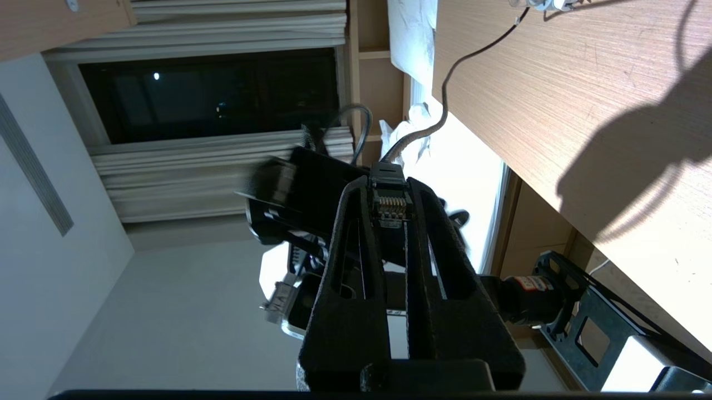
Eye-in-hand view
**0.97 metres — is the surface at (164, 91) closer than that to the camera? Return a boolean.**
false

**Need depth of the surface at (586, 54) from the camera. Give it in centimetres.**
49.6

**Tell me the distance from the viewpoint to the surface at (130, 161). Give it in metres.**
2.483

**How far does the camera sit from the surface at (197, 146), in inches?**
99.2

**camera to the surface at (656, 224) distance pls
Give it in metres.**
0.414

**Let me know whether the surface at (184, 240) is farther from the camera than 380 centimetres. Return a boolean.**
false

